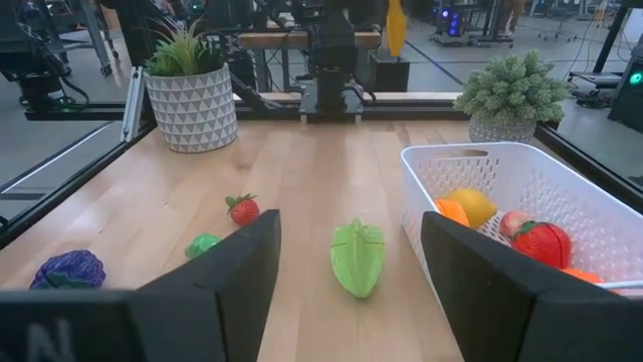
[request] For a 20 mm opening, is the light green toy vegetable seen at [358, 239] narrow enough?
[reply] no
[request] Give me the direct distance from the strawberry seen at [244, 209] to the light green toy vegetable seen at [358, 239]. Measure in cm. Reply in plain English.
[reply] The strawberry seen at [244, 209] and the light green toy vegetable seen at [358, 239] sit about 13.7 cm from each other.
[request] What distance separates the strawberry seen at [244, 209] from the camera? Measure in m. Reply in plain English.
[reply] The camera is separated from the strawberry seen at [244, 209] by 0.362 m.
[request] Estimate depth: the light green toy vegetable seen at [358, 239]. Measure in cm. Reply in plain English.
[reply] From the viewpoint of this photo, the light green toy vegetable seen at [358, 239] is 29.7 cm away.
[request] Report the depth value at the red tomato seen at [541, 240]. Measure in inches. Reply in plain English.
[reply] The red tomato seen at [541, 240] appears at a camera distance of 11.4 in.
